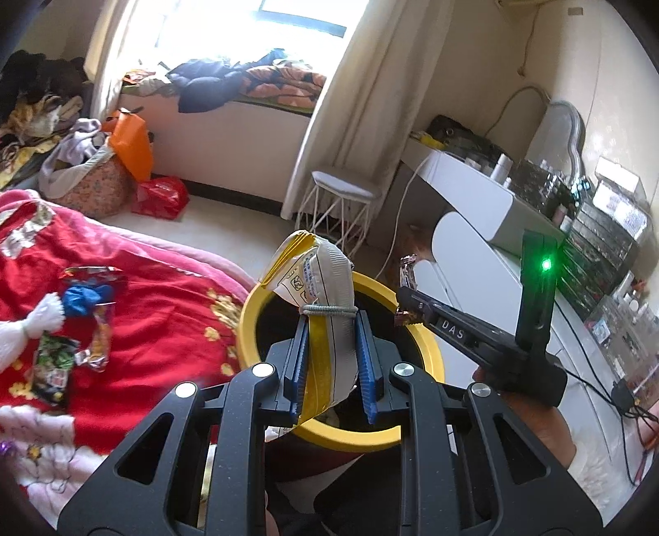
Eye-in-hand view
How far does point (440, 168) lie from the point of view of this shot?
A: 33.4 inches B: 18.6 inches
A: 33.4 inches
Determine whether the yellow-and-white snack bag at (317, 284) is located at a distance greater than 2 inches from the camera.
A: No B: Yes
B: Yes
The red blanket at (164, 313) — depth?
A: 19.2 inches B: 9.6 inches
B: 9.6 inches
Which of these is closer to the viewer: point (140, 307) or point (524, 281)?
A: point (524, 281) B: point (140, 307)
A: point (524, 281)
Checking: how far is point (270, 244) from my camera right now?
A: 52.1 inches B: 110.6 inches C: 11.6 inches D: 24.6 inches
A: 52.1 inches
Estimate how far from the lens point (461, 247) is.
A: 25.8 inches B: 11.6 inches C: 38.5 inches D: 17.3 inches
A: 25.8 inches
